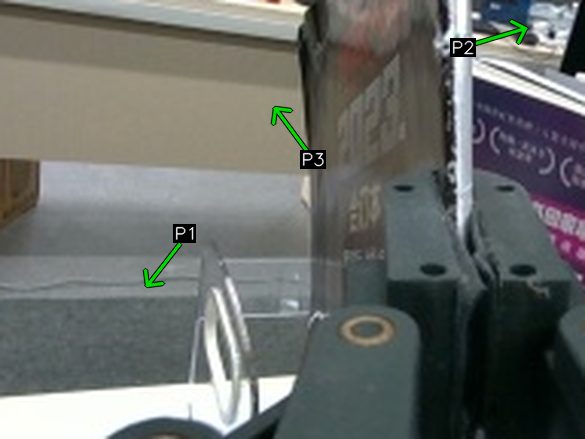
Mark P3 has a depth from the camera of 1.62 meters.
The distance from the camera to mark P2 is 1.88 meters.
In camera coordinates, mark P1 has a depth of 1.79 meters.
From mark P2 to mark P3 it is 0.84 meters.
